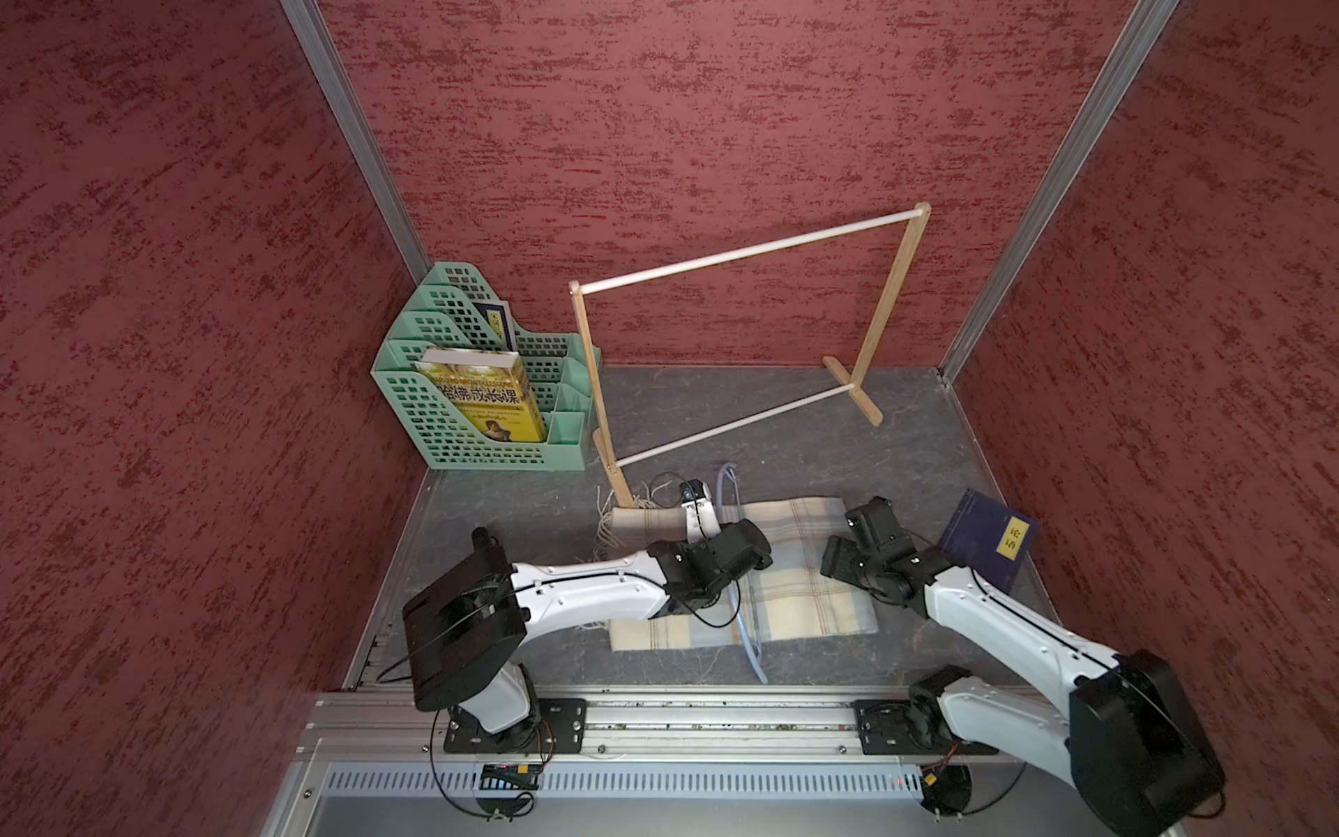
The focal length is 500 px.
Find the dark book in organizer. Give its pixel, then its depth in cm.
(498, 312), 110.2 cm
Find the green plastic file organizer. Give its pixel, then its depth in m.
(473, 390), 0.901 m
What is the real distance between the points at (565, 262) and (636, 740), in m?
0.87
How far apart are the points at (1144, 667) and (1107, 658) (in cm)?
2.5
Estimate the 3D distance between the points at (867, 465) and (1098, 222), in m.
0.56
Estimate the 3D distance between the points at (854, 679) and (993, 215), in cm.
88.0
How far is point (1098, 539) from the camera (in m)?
0.83
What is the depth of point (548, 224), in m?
0.98
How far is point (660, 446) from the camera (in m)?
1.07
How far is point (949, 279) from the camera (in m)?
1.08
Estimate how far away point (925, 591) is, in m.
0.60
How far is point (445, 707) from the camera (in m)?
0.46
